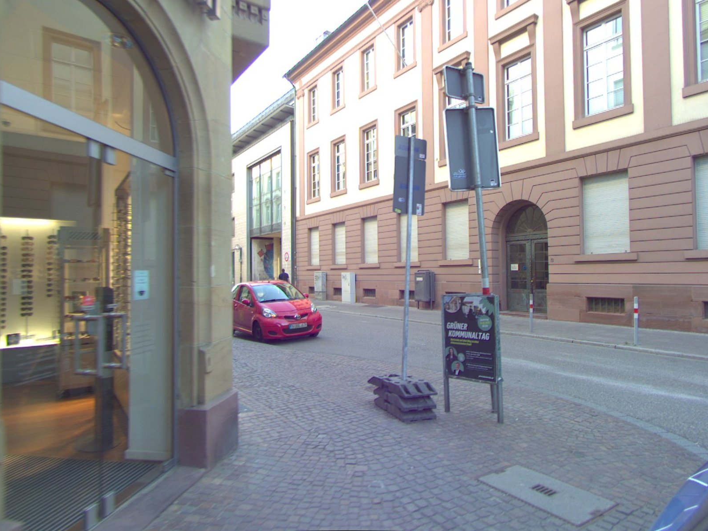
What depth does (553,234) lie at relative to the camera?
13.4 metres

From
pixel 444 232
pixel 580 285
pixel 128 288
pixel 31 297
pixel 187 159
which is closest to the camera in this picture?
pixel 128 288

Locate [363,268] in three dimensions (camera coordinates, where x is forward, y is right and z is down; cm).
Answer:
(2142, 46, 13)

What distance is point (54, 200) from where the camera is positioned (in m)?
6.39

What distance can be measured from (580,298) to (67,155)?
12.7m

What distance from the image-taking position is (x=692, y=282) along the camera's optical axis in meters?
10.5

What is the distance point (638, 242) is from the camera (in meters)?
11.5

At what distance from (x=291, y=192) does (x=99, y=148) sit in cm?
2572

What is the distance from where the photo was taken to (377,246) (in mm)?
20843

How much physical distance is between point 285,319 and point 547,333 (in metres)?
6.43

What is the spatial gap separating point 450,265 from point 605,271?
5657 mm

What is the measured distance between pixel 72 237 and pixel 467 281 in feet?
43.2

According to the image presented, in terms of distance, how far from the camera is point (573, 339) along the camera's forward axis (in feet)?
33.7

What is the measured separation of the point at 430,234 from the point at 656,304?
323 inches

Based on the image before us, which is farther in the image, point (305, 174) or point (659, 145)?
point (305, 174)

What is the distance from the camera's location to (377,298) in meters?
20.4

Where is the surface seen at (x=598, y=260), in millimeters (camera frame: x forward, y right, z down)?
(12297, 6802, -123)

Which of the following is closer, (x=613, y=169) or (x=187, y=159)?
(x=187, y=159)

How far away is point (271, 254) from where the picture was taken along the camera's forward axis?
1384 inches

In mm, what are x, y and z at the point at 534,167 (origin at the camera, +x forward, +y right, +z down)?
(13869, 5698, -2985)

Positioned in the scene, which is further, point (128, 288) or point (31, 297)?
point (31, 297)

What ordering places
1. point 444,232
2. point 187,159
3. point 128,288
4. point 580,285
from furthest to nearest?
point 444,232
point 580,285
point 187,159
point 128,288

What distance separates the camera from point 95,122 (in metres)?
2.52
